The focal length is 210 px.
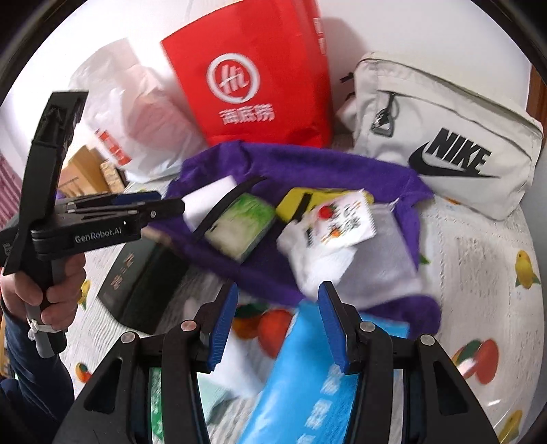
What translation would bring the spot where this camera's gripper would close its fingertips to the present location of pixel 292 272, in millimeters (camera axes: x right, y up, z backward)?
(14, -6, -90)

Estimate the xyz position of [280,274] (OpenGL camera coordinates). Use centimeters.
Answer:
(0.2, -4.4, -22.0)

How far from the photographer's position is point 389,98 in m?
0.206

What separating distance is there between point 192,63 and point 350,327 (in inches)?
14.62

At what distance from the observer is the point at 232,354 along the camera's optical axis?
0.549ft

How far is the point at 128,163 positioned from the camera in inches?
13.07

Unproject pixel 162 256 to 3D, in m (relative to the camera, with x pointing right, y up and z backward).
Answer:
(-0.130, -0.028, -0.212)

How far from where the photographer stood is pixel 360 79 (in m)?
0.223

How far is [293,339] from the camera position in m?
0.136

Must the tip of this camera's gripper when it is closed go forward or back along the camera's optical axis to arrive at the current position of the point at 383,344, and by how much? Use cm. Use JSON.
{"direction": "back", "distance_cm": 6.7}

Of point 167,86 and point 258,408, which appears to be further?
point 167,86

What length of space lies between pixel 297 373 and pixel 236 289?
74mm

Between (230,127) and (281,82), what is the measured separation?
13.1cm

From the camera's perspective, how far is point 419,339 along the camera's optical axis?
0.062 meters

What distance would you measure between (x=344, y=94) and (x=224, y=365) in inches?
16.90

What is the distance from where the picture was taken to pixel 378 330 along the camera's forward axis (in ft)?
0.231

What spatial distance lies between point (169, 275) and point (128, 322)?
0.080 meters

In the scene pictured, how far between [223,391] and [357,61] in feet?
1.637

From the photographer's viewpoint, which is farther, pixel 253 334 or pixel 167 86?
pixel 167 86

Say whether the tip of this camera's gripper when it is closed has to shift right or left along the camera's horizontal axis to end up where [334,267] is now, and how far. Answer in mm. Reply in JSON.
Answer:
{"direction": "right", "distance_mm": 44}

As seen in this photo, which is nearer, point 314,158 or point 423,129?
point 423,129

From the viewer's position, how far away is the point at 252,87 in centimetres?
24.6

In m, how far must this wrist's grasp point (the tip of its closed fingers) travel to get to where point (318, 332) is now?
0.043

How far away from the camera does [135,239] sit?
11.8cm

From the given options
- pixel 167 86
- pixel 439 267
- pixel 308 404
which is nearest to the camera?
pixel 308 404

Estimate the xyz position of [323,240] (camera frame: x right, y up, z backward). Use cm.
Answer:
(4.3, -0.8, -19.5)

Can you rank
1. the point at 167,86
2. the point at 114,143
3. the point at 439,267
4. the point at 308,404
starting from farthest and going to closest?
the point at 167,86 → the point at 114,143 → the point at 439,267 → the point at 308,404
